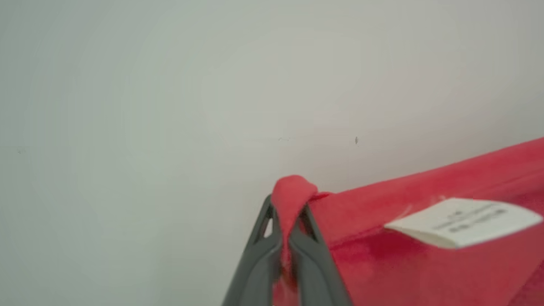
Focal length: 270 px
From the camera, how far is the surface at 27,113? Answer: Somewhere near 27.7cm.
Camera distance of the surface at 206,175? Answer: I'd estimate 30.0cm.
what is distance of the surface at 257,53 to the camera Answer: Its depth is about 24.7cm.
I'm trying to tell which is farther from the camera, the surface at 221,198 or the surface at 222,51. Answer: That would be the surface at 221,198.
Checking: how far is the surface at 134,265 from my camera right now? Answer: Depth: 35.6cm.
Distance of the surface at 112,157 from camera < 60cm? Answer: yes
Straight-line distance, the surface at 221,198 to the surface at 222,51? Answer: Somewhere around 15.9cm.
